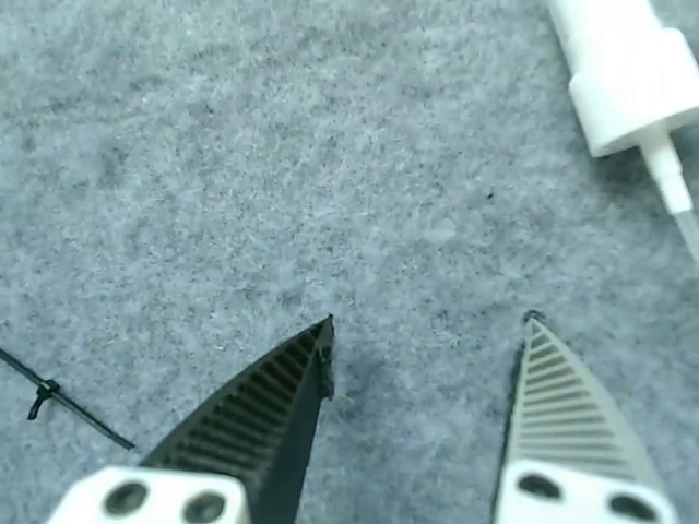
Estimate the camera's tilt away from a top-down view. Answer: 15°
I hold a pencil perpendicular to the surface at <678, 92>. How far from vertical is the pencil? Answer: 14°
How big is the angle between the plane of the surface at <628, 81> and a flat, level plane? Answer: 17°
